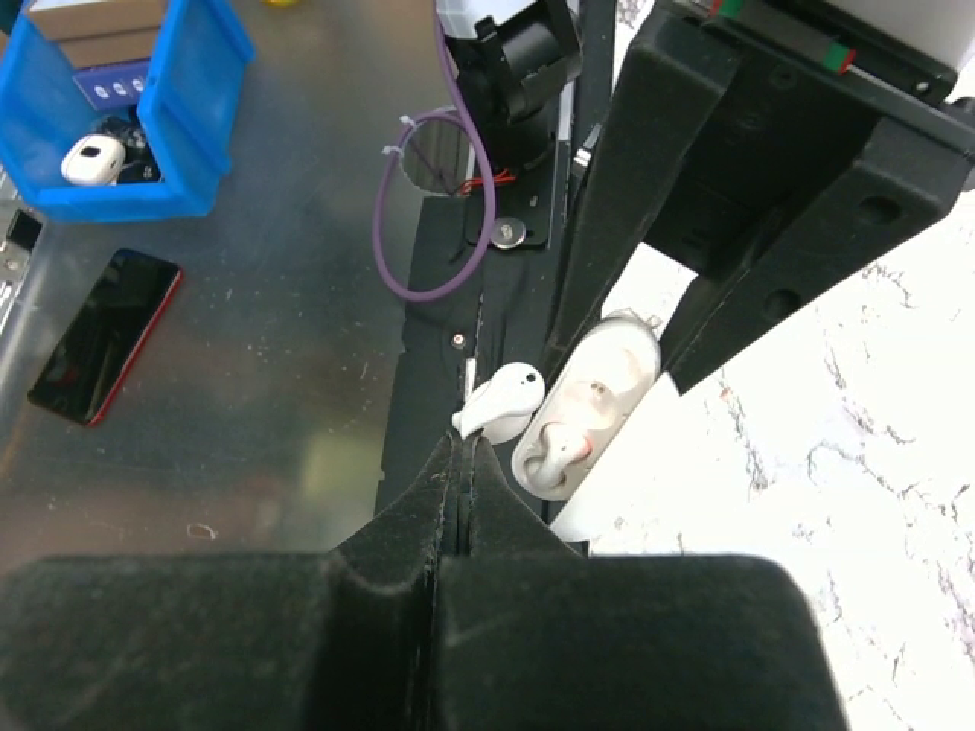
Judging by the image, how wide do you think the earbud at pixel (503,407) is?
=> About 1.9 cm
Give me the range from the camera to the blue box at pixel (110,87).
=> About 55.4 cm
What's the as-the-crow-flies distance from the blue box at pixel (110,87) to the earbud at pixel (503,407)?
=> About 61.7 cm
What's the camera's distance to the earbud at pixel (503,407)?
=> About 13.4 cm
